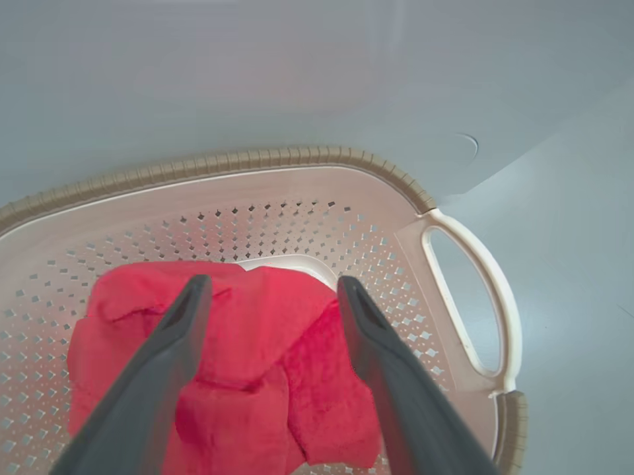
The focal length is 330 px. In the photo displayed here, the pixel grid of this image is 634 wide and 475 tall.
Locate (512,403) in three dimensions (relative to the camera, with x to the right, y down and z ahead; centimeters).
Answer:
(9.7, 8.3, 17.1)

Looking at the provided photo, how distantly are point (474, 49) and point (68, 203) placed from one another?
241 mm

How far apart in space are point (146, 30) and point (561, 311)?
485mm

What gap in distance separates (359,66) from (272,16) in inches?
2.32

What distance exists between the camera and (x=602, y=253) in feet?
1.509

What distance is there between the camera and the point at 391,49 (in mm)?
168

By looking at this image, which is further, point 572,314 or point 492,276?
point 572,314

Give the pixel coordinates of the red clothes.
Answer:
(254, 342)

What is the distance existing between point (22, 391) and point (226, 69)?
221 millimetres

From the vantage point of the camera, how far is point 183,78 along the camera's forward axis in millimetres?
153

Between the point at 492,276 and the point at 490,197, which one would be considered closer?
the point at 492,276

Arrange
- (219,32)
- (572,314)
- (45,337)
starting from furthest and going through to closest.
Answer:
(572,314) > (45,337) > (219,32)

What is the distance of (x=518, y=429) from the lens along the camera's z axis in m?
0.166

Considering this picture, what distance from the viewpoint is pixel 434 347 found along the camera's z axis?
0.678 feet

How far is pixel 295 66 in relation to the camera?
164mm

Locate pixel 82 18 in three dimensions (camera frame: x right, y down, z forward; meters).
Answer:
(-0.090, -0.085, 0.112)

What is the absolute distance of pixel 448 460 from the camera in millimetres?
54

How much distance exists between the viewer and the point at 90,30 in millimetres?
117

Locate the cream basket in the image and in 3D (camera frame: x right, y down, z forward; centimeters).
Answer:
[254,159], at (-4.0, -5.0, 20.6)
